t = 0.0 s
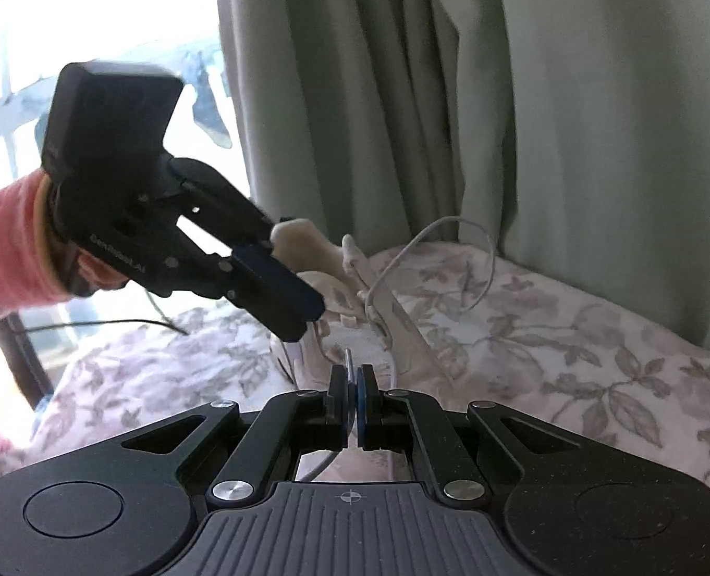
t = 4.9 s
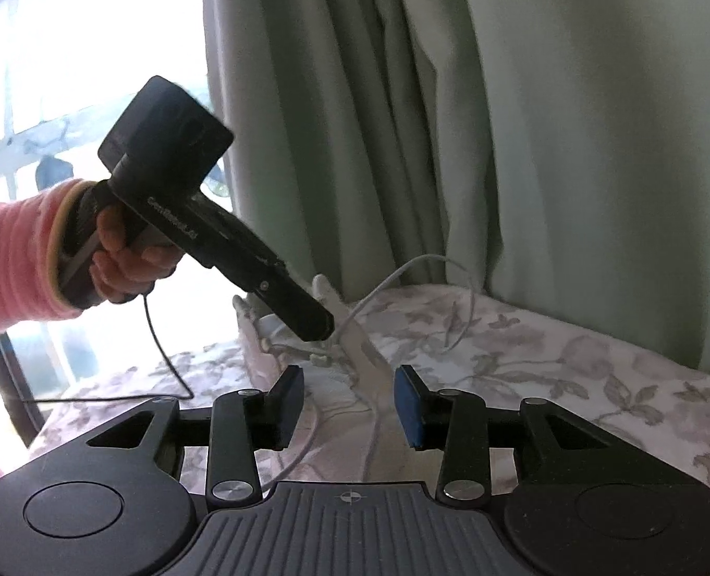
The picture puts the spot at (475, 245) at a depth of 0.47 meters.
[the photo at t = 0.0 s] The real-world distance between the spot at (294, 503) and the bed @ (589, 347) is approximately 0.36 meters.
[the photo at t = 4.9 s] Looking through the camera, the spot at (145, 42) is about 0.78 meters away.
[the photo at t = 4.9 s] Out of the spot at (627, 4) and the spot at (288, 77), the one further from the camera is the spot at (288, 77).
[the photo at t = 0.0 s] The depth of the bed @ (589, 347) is 0.33 meters.
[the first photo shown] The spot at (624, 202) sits 0.28 meters from the camera.
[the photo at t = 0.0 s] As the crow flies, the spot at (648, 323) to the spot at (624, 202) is 0.12 meters.
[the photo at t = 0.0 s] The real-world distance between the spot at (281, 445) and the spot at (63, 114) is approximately 0.19 meters.
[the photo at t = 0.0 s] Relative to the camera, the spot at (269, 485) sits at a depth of 0.06 meters.
